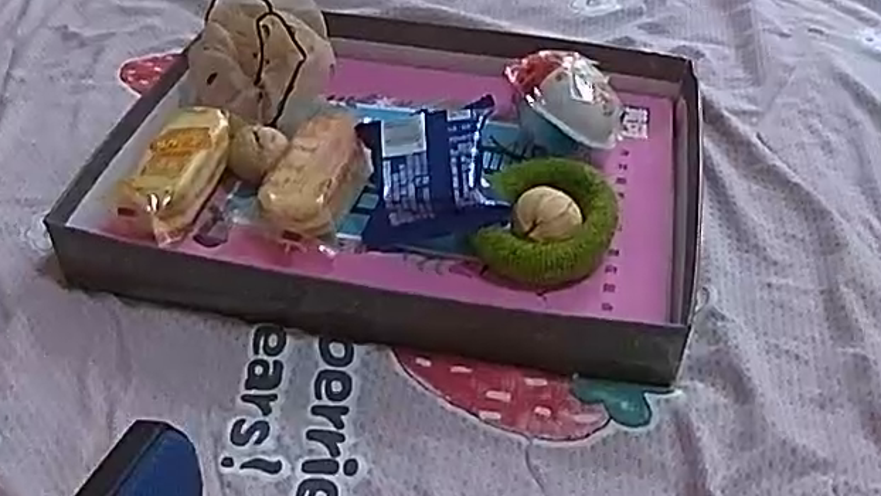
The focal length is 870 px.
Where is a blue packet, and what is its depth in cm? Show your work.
Location: (434, 190)
Edge pixels: (416, 114), (439, 239)
Size in the image = √((439 − 416)² + (239 − 114)²) = 127 px
Real size ≈ 6.3 cm
Distance = focal length × real size / size in the image = 870 × 6.3 / 127 = 43.2 cm
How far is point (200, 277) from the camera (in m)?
0.362
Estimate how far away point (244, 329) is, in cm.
36.8
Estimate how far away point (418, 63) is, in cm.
54.5
